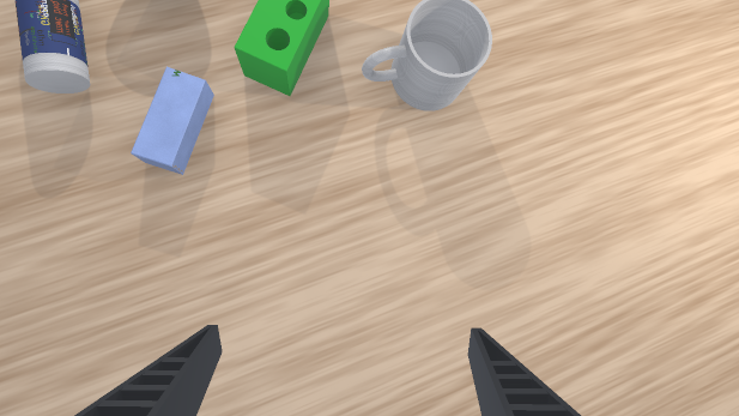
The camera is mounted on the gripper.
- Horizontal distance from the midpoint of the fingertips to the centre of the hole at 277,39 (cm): 22.7
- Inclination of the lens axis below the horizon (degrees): 79
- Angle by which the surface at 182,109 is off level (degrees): 0
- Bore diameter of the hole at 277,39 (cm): 2.1
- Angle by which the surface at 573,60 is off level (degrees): 0
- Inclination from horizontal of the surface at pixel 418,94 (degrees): 90
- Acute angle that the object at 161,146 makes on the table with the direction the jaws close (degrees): 74
